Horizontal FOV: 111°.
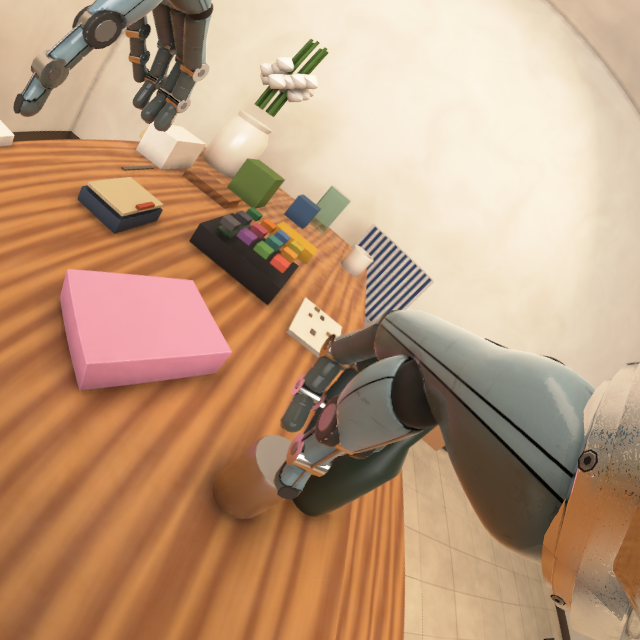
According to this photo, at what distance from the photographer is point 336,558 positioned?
339 mm

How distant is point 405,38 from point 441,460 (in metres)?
2.972

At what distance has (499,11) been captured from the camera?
45.92 inches

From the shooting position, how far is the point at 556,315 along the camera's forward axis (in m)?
1.920

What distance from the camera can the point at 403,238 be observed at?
1897mm

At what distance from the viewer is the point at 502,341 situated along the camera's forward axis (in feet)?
6.775

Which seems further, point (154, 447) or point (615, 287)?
point (615, 287)

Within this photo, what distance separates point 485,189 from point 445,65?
792mm

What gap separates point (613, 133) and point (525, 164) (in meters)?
0.820

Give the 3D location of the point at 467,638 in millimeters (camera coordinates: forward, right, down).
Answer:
(1075, 812, 1753)

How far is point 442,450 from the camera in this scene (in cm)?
250.4

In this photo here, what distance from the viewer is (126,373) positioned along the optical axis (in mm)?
314

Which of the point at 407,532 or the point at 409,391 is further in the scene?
the point at 407,532

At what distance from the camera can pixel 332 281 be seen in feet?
3.537

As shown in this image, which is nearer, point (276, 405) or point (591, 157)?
point (276, 405)

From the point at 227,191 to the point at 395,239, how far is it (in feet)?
3.981

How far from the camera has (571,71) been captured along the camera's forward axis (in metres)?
1.228

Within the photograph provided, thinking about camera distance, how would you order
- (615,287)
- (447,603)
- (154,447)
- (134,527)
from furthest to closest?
(615,287), (447,603), (154,447), (134,527)

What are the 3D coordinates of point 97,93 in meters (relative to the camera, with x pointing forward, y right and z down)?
(1.684, -1.691, -1.722)

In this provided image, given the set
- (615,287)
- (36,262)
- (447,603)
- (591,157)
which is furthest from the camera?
(615,287)

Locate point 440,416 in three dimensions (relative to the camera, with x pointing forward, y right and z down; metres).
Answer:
(0.083, 0.033, 0.026)

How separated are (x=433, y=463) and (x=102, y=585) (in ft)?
8.178

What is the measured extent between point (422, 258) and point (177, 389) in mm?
1805
